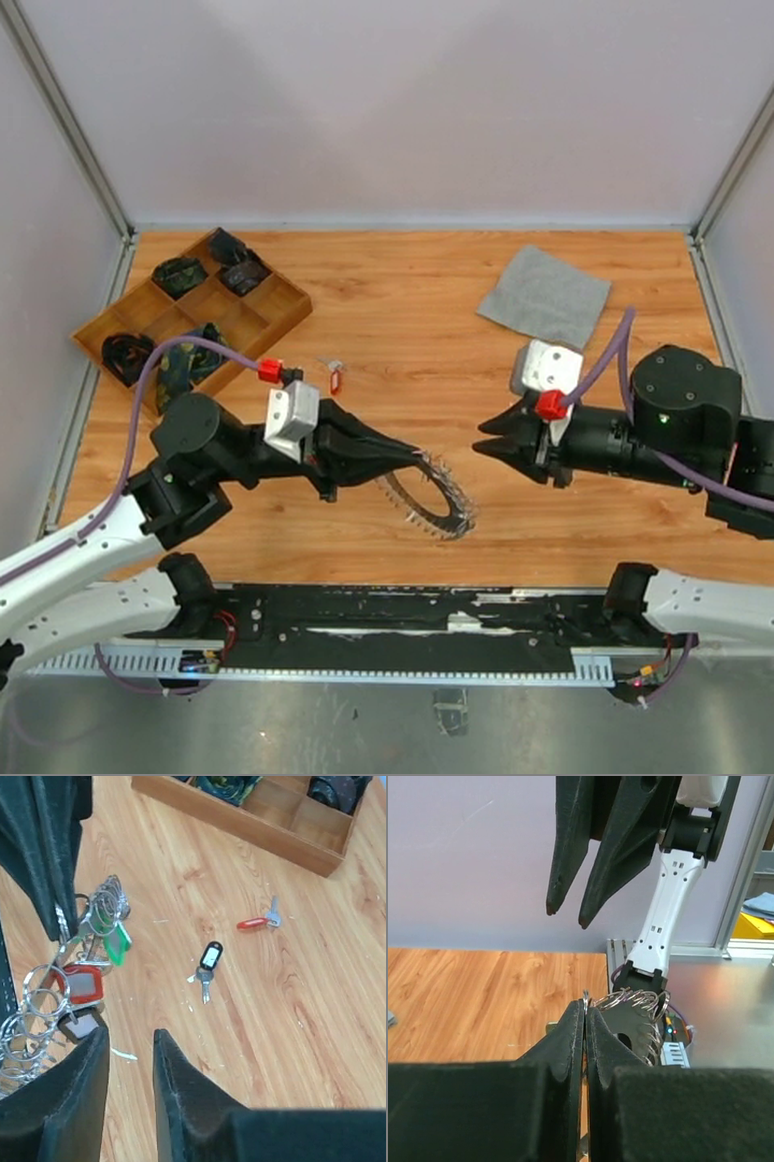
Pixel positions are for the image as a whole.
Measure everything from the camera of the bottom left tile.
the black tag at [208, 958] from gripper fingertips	44 centimetres
